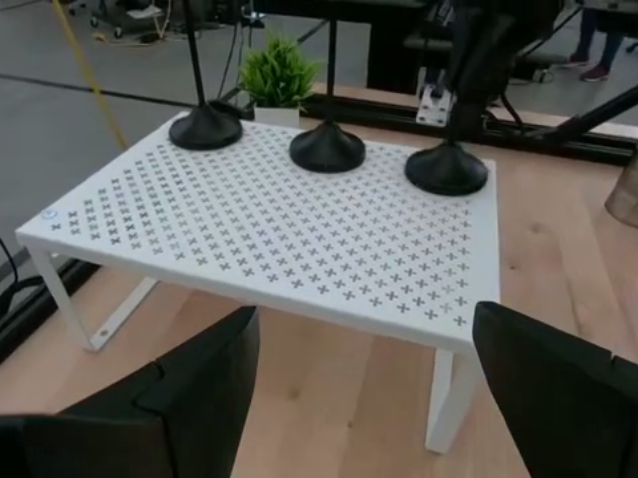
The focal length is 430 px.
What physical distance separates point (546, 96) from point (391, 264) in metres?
3.19

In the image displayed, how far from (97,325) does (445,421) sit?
320mm

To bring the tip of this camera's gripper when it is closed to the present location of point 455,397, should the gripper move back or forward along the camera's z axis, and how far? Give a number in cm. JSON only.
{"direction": "forward", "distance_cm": 15.7}

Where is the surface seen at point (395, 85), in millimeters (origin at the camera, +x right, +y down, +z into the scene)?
(189, -380, 1065)

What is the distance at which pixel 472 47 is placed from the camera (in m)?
0.31

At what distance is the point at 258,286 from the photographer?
25.9cm

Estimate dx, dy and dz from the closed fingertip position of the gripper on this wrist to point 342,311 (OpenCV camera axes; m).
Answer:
(0.002, 0.021, 0.136)

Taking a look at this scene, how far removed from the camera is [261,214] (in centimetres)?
31.7

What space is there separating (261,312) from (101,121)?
9.100 ft

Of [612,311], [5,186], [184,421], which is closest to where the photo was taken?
[184,421]

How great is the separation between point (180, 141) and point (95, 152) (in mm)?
2349

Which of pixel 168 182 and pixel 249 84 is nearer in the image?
pixel 168 182

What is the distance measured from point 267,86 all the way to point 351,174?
12.48 inches

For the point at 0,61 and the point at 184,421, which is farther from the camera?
the point at 0,61

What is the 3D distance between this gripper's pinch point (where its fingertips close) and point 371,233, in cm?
19.6

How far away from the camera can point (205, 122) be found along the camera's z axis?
0.39 m

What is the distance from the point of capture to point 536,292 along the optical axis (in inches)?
17.71

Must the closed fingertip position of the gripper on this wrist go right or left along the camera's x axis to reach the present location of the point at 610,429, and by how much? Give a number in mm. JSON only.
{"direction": "right", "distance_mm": 31}

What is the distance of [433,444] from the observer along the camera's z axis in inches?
12.22

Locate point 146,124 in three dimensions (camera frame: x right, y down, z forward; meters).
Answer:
(-1.062, -0.709, 2.662)

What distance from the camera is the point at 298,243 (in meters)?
0.29

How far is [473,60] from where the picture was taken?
0.31 m

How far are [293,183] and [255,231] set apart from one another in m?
0.07

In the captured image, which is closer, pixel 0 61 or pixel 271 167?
pixel 271 167

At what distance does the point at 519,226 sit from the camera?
1.785ft

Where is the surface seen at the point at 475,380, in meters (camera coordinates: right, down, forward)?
(0.091, 0.082, 0.247)

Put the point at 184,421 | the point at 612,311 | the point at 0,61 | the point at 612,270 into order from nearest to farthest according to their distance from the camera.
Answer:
1. the point at 184,421
2. the point at 612,311
3. the point at 612,270
4. the point at 0,61
